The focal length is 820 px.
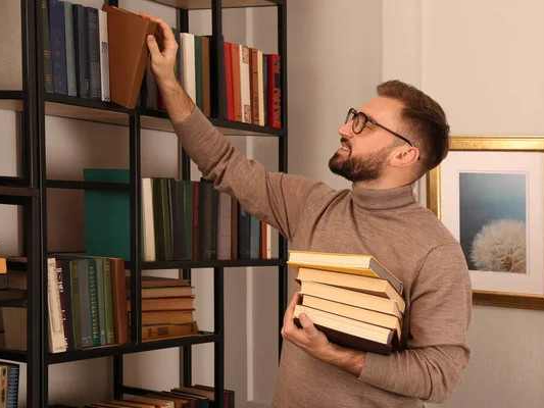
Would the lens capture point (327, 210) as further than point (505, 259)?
No

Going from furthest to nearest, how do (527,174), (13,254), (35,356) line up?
(527,174) > (13,254) > (35,356)

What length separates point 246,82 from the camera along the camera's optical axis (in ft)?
9.53

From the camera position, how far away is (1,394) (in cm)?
220

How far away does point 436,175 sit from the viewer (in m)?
3.31

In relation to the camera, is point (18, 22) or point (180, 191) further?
point (180, 191)

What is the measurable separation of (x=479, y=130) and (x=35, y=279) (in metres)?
1.86

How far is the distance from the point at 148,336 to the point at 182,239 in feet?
1.08

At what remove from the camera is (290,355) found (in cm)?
219

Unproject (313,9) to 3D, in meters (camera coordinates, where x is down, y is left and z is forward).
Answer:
(-0.84, -0.18, 3.57)

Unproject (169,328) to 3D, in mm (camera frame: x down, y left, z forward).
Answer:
(410, 334, 2702)

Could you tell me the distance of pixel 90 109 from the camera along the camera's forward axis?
242 cm

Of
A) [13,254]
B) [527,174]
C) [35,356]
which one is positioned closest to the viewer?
[35,356]

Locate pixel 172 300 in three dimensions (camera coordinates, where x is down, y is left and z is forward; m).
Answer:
(0.32, 0.33, 2.72)

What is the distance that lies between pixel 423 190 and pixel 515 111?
1.55 feet

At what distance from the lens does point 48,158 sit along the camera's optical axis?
9.03ft

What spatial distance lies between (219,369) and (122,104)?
1032mm

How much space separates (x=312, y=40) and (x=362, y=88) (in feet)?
1.10

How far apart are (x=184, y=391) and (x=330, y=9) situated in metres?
1.70

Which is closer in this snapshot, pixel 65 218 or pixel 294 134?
pixel 65 218

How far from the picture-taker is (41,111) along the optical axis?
2181mm

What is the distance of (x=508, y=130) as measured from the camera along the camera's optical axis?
10.4ft

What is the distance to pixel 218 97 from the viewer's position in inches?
108
